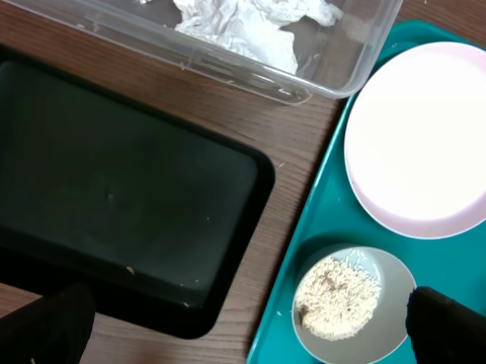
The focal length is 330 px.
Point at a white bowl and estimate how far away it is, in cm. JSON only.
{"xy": [438, 129], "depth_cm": 32.7}
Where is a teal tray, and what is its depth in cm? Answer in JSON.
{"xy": [468, 264], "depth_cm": 35.9}
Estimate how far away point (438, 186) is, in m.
0.336
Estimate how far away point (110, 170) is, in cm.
30.6
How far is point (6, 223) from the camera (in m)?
0.304
